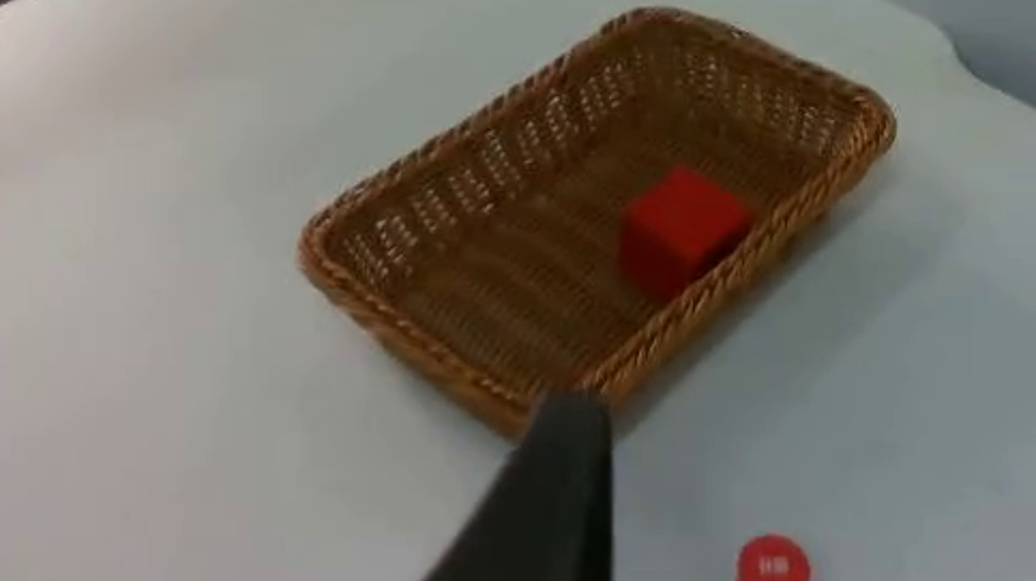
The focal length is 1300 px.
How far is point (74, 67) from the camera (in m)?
0.847
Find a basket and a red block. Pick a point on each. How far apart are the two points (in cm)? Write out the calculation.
Basket: at (472, 251), depth ≈ 71.4 cm
Red block: at (678, 230), depth ≈ 64.5 cm
Difference in the image plane ≈ 11.1 cm
Depth difference = 71.4 - 64.5 = 6.9 cm
Straight-line distance = sqrt(difference in the image plane^2 + depth difference^2) = sqrt(11.1^2 + 6.9^2) = 13.1 cm
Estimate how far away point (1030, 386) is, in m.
0.656
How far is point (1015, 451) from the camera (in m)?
0.629
